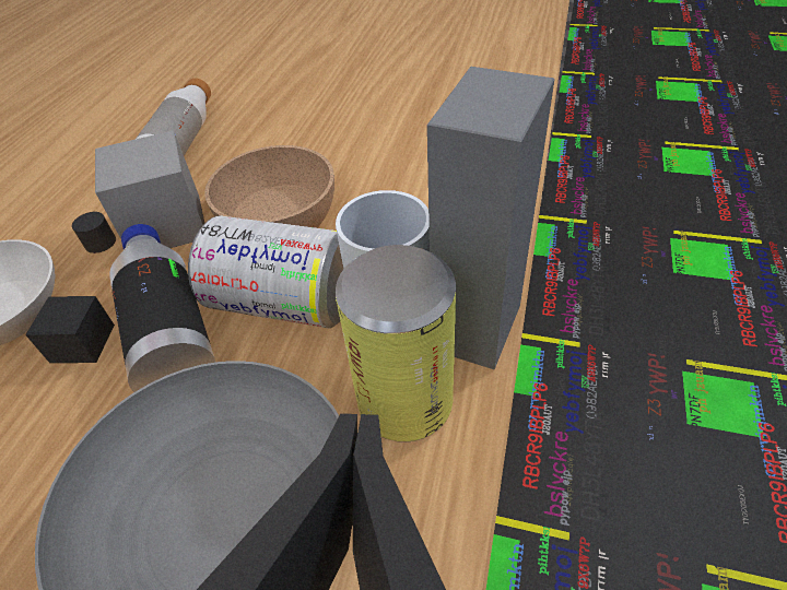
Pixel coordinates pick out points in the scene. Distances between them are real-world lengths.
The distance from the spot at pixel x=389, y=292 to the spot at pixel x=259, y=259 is 14.1 cm.
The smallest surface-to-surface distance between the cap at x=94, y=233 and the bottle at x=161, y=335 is 4.4 cm.
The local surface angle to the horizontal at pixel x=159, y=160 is 0 deg.
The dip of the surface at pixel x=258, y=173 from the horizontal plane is 70 deg.
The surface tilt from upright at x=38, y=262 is 31 deg.
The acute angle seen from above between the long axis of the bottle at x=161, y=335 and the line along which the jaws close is 63 deg.
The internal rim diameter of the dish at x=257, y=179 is 11.1 cm.
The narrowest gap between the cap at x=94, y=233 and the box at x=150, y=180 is 1.3 cm.
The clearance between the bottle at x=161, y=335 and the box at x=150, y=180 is 1.0 cm.
